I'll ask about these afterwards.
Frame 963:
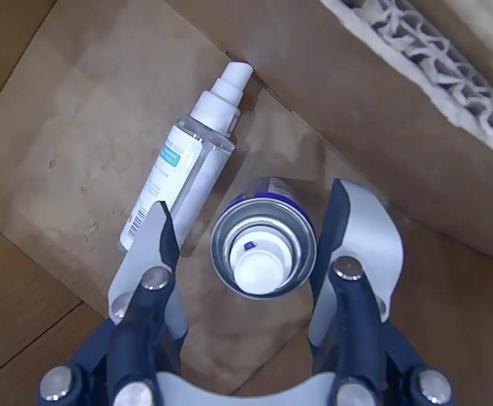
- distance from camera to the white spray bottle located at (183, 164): 7 inches
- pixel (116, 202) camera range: 9 inches
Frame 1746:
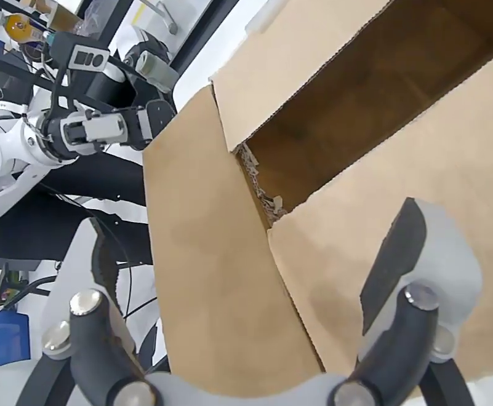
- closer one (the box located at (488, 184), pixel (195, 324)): The box located at (488, 184)
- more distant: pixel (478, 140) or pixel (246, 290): Pixel (246, 290)
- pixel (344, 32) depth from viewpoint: 7 inches
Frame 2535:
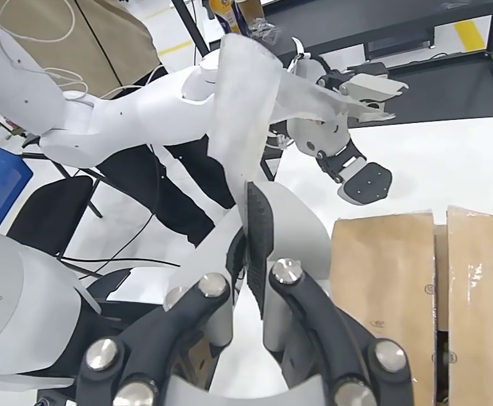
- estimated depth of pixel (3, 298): 16 inches
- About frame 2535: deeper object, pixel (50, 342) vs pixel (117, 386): Pixel (50, 342)
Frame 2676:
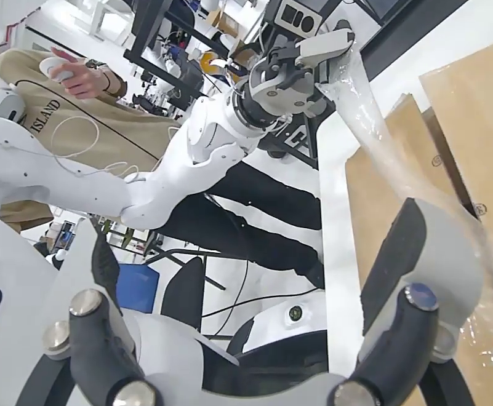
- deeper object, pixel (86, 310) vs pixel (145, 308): Pixel (145, 308)
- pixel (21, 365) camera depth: 14 inches
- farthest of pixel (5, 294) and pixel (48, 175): Pixel (48, 175)
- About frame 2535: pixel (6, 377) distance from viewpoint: 20 inches
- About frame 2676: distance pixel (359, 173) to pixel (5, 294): 17 inches
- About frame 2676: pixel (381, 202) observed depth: 12 inches
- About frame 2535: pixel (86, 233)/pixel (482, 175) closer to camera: Pixel (482, 175)
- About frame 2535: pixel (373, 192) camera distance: 12 inches
